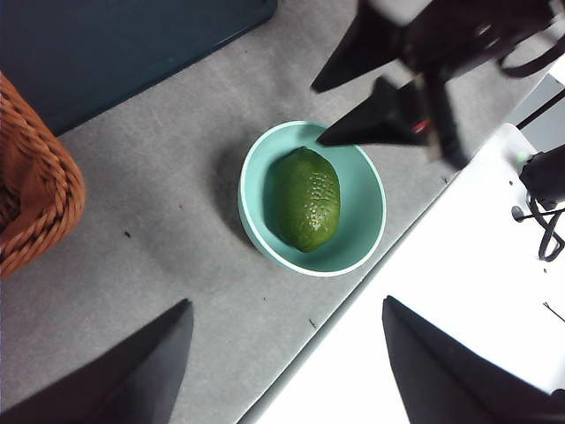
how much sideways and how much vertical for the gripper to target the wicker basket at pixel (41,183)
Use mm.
left 142, up 6
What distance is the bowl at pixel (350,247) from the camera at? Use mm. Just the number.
319
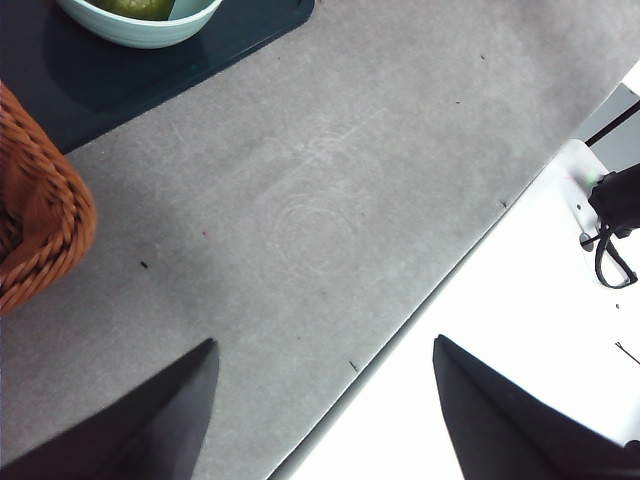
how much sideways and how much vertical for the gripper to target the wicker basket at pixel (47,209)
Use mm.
left 143, up 5
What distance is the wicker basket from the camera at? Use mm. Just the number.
231
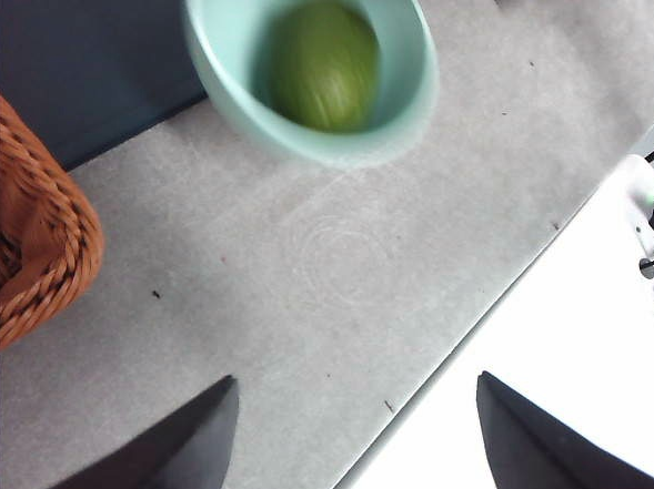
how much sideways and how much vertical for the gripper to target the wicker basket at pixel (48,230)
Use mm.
left 142, up 6
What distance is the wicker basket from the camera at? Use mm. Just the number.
230
